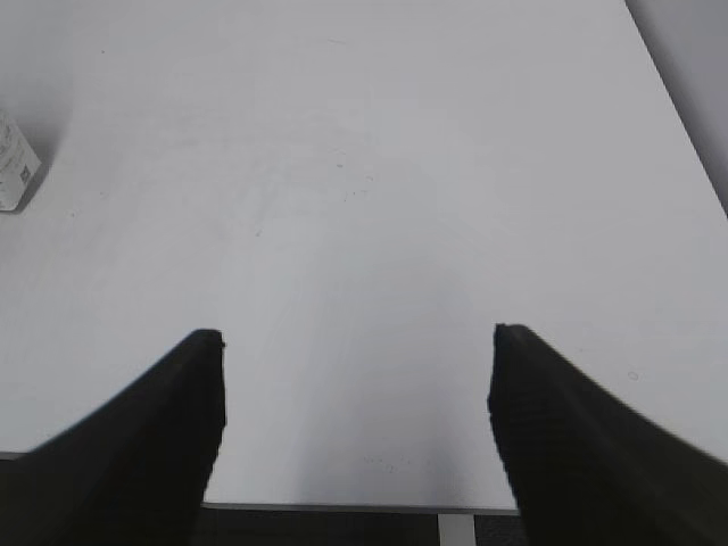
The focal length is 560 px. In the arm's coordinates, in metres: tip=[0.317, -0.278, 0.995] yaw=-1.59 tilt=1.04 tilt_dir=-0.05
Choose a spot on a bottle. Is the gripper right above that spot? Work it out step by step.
Bottle: pixel (15, 171)
Spot straight below the gripper: (334, 541)
Offset right in the picture ≈ -0.240 m
Offset up in the picture ≈ 0.245 m
Picture right, in the arm's axes = (cos(yaw), sin(yaw)) = (cos(-1.59), sin(-1.59)) = (-0.019, -1.000)
Picture up, in the arm's axes = (-sin(yaw), cos(yaw)) = (1.000, -0.019)
Move = offset right × picture right + offset up × picture up = -0.240 × (-0.019, -1.000) + 0.245 × (1.000, -0.019) = (0.250, 0.235) m
New position = tip + move = (0.317, -0.278) + (0.250, 0.235) = (0.567, -0.043) m
Distance to move = √(0.250² + 0.235²) = 0.343 m
Lined up (within 0.02 m)? 0.343 ≥ 0.02, so no
